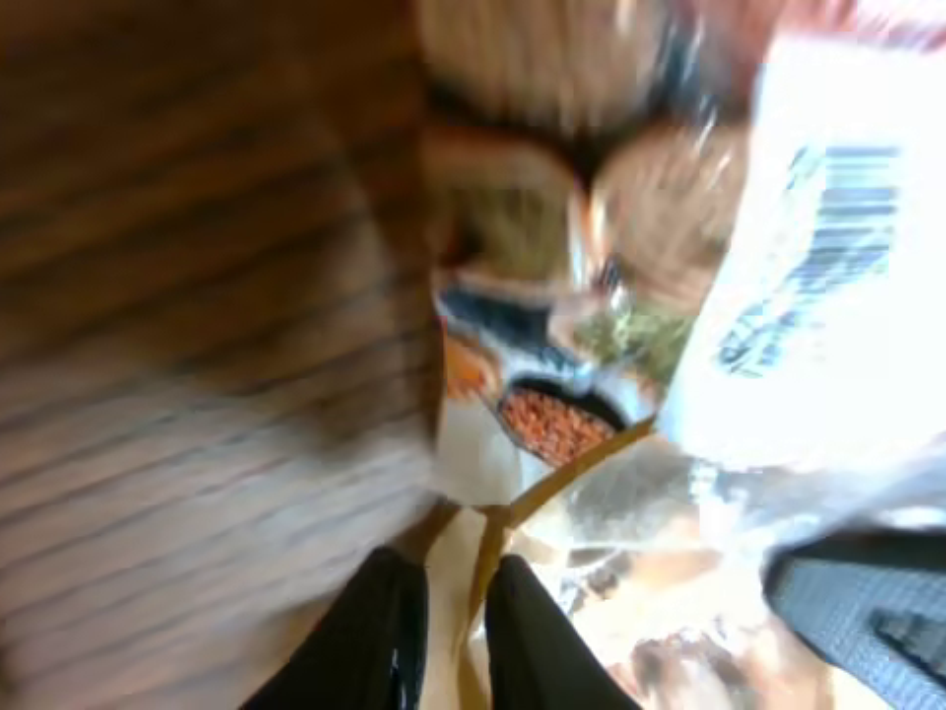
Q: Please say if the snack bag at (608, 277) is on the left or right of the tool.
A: Right, as far as I can tell.
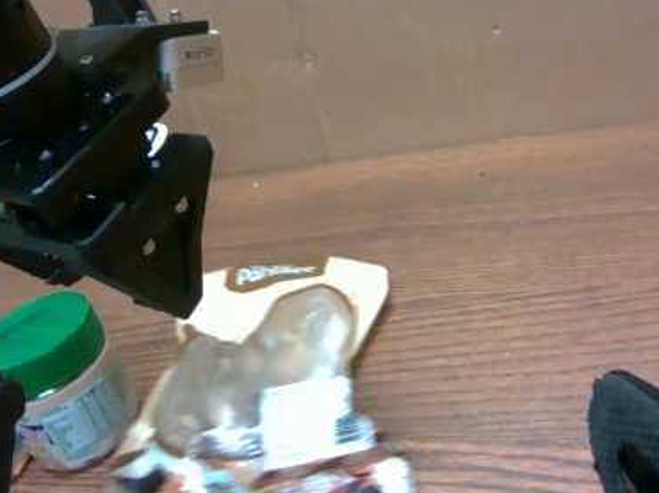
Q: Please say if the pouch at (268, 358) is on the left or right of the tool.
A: Left, as far as I can tell.
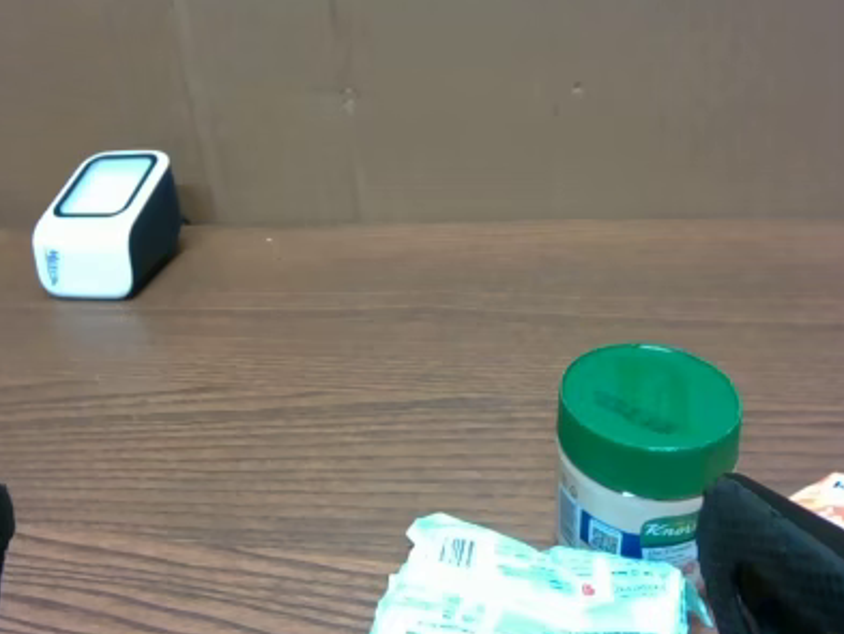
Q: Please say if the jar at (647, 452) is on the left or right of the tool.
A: Right, as far as I can tell.
